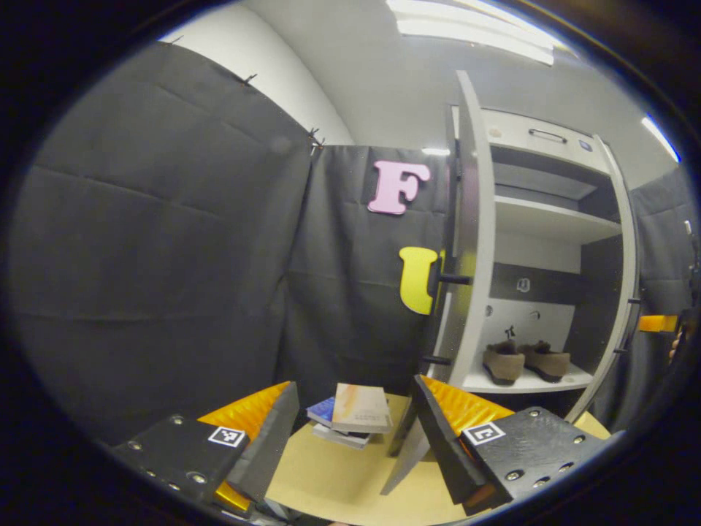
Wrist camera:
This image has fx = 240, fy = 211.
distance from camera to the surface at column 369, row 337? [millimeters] 1008 mm
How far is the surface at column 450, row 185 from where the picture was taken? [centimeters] 45.3 cm
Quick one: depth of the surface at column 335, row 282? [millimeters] 1073 mm
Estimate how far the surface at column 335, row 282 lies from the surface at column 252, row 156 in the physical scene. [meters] 0.737 m
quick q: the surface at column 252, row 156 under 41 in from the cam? Yep
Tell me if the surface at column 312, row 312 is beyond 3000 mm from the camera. Nope
